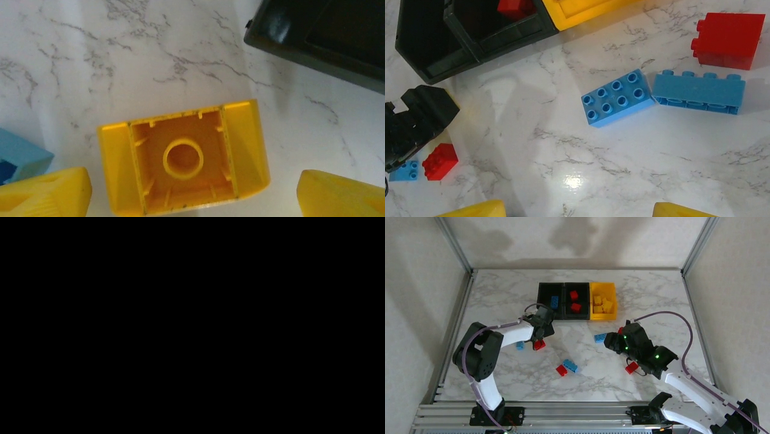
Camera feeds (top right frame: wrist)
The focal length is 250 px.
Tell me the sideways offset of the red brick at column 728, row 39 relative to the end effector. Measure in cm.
Measured left/right from the fingertips, the red brick at column 728, row 39 sits 11.0 cm to the right.

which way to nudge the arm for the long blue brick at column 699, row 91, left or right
To reach the long blue brick at column 699, row 91, the hand has to go right.

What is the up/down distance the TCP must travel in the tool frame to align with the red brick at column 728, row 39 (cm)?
In the wrist view, the vertical jog that puts the tool tip in line with the red brick at column 728, row 39 is 4.7 cm up.

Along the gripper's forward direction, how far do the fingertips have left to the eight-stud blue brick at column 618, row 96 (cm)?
In the pointing direction, the distance still to close between the jaws and the eight-stud blue brick at column 618, row 96 is 15.1 cm.

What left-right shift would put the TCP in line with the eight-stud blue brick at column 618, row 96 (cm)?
For the fingers to line up with the eight-stud blue brick at column 618, row 96, the hand should shift 3.5 cm to the right.

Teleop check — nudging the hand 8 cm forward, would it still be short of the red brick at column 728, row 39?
yes

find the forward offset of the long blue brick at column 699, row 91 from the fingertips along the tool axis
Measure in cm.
Counting only the direction the gripper points, the long blue brick at column 699, row 91 is ahead of the jaw tips by 11.0 cm.

